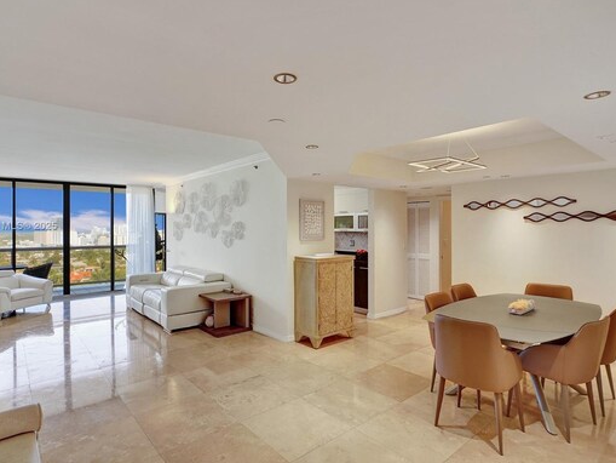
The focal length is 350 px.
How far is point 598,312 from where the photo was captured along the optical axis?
3.33 meters

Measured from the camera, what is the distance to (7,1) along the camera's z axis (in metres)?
1.14

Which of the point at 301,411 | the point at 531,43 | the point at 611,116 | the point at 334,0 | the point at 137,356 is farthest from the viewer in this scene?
the point at 137,356

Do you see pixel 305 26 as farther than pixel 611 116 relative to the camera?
No

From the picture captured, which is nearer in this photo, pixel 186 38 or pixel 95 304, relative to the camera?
pixel 186 38

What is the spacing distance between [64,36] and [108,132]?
9.10 ft

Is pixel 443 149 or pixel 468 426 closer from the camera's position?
pixel 468 426

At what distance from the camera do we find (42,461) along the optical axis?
2.25 metres

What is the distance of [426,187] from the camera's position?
5.87 meters

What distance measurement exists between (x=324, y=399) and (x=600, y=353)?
220 centimetres

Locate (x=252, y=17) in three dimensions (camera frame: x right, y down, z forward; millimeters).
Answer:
(-210, -797, 1283)

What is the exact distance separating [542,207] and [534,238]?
1.36 ft

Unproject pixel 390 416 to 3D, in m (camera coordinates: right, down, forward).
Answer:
(0.67, 1.52, 2.95)

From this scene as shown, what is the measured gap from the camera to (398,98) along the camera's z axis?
85.1 inches

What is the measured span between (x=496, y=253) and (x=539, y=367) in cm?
262

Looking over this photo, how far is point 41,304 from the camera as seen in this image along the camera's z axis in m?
6.62

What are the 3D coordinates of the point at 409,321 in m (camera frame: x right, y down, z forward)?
(1.66, 1.49, 5.91)

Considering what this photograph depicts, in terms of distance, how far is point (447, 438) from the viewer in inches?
105

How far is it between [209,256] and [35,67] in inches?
200

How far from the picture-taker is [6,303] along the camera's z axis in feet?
18.3

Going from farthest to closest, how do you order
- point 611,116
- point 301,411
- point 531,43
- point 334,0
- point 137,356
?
point 137,356 > point 301,411 > point 611,116 > point 531,43 > point 334,0

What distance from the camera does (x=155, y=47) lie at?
1476 millimetres

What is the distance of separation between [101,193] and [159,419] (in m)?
7.22
